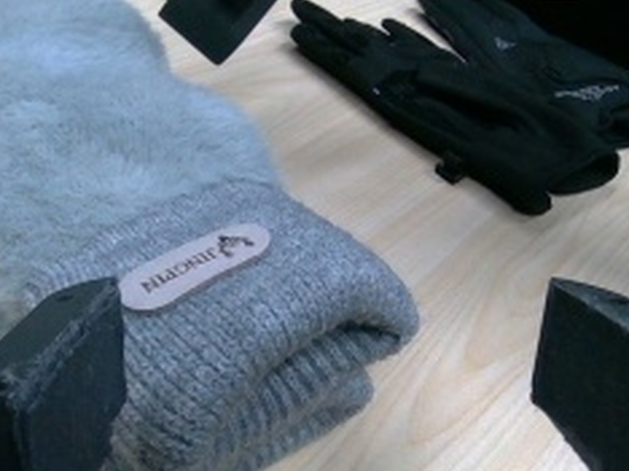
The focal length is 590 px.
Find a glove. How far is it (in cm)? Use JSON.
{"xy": [506, 141], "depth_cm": 30.6}
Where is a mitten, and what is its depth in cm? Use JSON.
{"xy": [495, 36], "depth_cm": 41.4}
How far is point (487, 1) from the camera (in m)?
0.449
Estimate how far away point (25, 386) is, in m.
0.066
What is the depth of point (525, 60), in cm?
39.4
